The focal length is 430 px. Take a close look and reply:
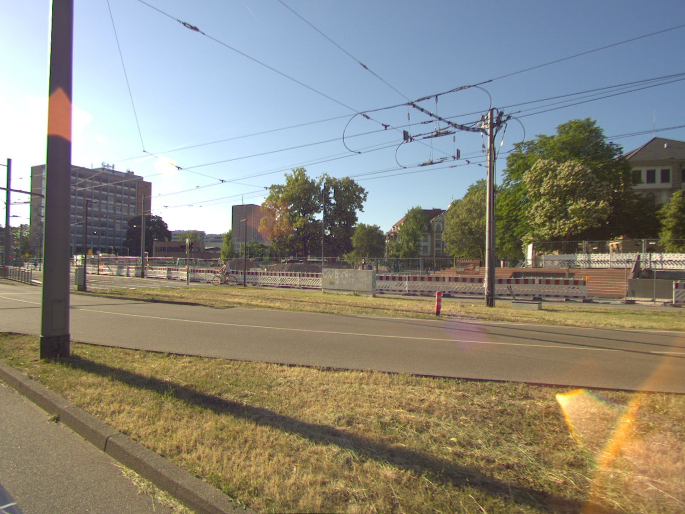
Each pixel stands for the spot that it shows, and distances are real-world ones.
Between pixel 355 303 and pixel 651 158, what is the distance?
78110 millimetres

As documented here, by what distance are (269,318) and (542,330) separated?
711cm

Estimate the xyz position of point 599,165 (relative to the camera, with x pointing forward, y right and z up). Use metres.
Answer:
(47.88, 27.34, 9.49)

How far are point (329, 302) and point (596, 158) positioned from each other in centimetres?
4473

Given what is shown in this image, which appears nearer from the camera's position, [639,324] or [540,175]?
[639,324]

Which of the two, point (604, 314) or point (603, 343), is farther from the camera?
point (604, 314)

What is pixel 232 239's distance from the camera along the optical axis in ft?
255

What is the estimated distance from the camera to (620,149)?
5278cm

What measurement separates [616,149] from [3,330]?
199 feet

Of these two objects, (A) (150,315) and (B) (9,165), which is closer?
(A) (150,315)

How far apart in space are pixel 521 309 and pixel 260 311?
1006cm

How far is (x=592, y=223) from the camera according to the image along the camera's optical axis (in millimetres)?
43397

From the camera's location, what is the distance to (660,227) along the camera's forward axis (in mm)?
46739

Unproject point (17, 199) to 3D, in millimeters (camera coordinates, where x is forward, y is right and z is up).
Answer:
(30574, -24572, 4180)

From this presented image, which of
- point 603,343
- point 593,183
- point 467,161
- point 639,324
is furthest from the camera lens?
point 593,183

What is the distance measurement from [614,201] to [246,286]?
40.7 meters

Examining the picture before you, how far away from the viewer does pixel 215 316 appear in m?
11.6

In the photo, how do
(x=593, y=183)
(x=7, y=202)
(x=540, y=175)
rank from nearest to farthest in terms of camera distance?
(x=7, y=202) < (x=593, y=183) < (x=540, y=175)

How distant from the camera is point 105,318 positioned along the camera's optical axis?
10334mm

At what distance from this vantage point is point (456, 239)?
266 ft

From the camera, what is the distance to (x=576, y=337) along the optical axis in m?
10.2

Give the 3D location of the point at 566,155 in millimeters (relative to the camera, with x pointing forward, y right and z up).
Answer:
(51271, 25676, 11415)

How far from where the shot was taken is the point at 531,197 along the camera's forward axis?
49735 millimetres
